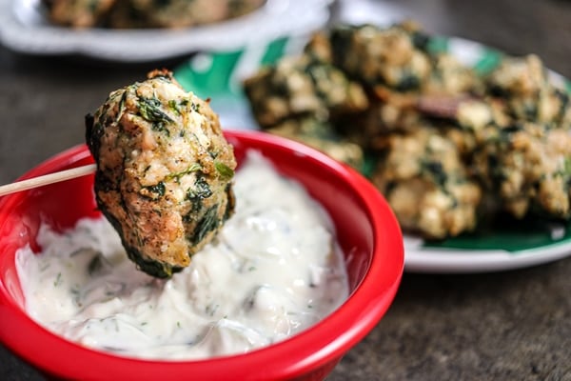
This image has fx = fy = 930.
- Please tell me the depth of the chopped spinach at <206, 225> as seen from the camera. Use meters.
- That's 0.200m.
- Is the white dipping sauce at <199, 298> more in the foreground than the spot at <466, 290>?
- Yep
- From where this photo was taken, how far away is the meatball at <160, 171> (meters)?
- Roughly 0.187m from the viewpoint.
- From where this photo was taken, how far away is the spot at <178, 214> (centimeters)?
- Around 19.0cm.
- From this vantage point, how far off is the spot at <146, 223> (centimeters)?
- Its depth is about 18.9cm.
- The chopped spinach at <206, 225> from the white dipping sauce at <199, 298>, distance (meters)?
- Looks like 0.017m.
